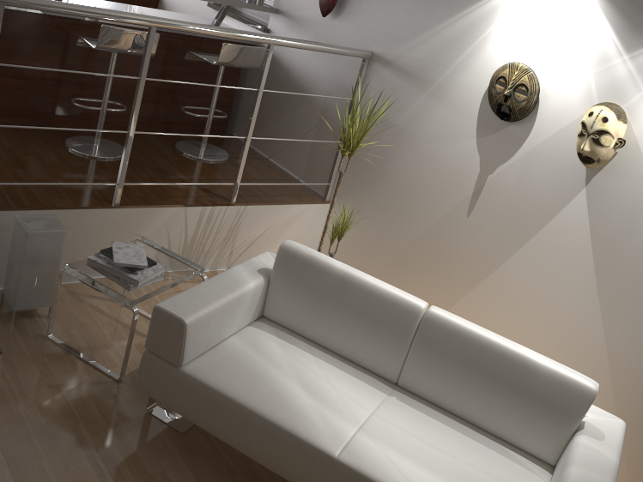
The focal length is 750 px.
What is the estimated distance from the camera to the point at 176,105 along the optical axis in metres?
5.48

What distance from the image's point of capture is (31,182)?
13.3 ft

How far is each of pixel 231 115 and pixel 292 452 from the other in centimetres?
359

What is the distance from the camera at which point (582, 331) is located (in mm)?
3713

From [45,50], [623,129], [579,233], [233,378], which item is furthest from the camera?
[45,50]

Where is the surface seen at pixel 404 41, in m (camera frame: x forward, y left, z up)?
(4.47, -0.51, 1.21)

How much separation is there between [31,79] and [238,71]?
1.56 meters

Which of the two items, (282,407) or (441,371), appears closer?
(282,407)

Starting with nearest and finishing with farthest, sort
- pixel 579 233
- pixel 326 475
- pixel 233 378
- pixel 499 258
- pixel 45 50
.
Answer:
pixel 326 475 → pixel 233 378 → pixel 579 233 → pixel 499 258 → pixel 45 50

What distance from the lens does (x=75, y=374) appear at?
11.3 ft

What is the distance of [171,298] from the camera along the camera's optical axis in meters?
3.08

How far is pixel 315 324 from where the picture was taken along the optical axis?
3421 mm

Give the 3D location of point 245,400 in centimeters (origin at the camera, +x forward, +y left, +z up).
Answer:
(295, 29, -59)

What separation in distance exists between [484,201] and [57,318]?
2.29m

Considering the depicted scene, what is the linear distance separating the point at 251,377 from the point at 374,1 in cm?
266

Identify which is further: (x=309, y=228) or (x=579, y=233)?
(x=309, y=228)

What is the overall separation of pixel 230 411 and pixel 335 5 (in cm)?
295

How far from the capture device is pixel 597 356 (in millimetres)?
3663

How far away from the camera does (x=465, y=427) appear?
3.16 meters

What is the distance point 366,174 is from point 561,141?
141 cm

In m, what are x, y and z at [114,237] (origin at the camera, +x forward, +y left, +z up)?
(4.16, 1.14, 0.02)

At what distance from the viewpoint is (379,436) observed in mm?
2943
